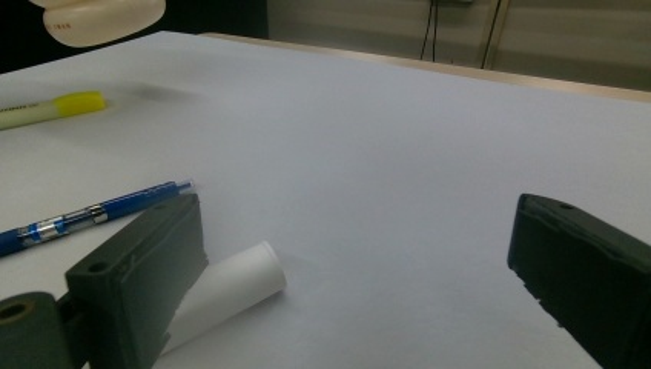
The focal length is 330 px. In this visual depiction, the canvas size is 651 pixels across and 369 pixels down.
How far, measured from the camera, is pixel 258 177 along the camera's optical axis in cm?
23.7

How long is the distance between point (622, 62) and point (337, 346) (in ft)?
5.127

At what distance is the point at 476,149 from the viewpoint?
0.851 ft

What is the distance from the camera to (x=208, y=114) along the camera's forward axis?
1.057 ft

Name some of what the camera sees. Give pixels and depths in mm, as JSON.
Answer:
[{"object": "white tube", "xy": [231, 295], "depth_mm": 141}]

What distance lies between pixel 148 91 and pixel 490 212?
368mm

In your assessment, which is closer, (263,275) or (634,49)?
(263,275)

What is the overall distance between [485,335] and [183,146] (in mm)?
247

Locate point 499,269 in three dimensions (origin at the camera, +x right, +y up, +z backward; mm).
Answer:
(88, -43, -168)

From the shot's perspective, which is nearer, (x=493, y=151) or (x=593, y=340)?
(x=593, y=340)

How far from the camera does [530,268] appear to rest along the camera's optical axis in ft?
0.266

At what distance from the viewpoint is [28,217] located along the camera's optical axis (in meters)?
0.210

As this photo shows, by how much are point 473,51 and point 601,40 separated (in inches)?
16.28

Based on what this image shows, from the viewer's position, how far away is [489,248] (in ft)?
0.587

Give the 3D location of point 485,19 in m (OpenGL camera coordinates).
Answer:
(0.621, 0.634, -1.277)

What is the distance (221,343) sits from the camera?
0.464 ft

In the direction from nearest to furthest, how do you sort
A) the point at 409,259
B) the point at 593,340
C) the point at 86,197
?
the point at 593,340 < the point at 409,259 < the point at 86,197

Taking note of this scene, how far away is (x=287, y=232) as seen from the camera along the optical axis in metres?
0.193
